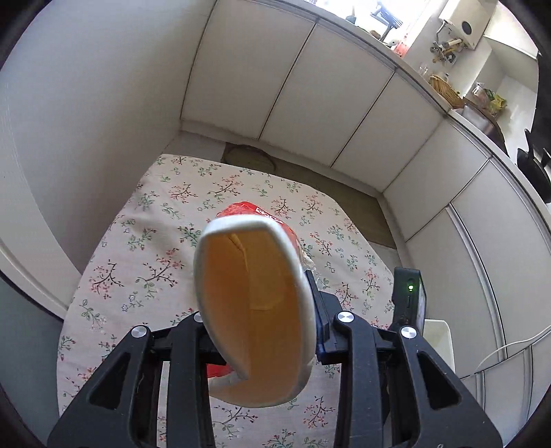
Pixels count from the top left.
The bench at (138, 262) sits 25.8 centimeters from the camera.
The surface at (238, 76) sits 70.7 centimeters from the camera.
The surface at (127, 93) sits 34.2 centimeters from the camera.
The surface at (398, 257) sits 99.2 centimeters from the camera.
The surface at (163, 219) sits 29.9 centimeters from the camera.
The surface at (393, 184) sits 110.7 centimeters from the camera.
